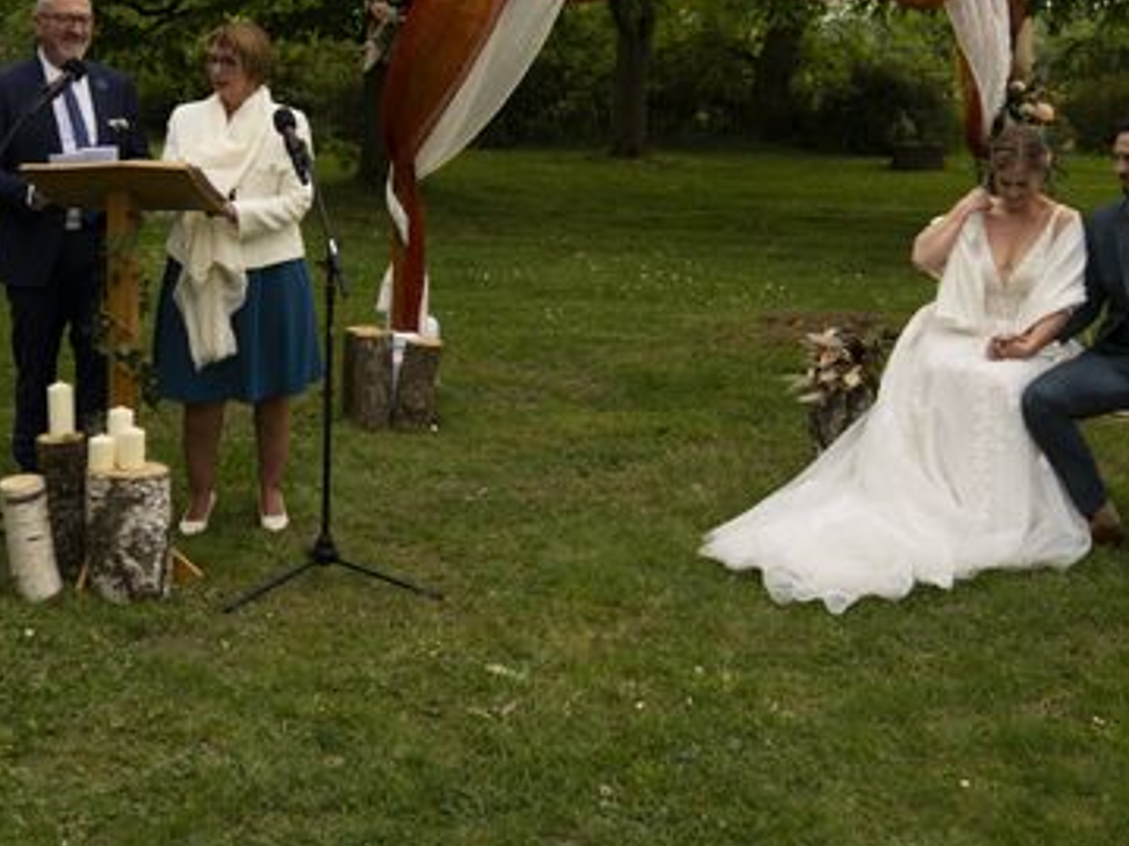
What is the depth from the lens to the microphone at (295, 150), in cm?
496.5
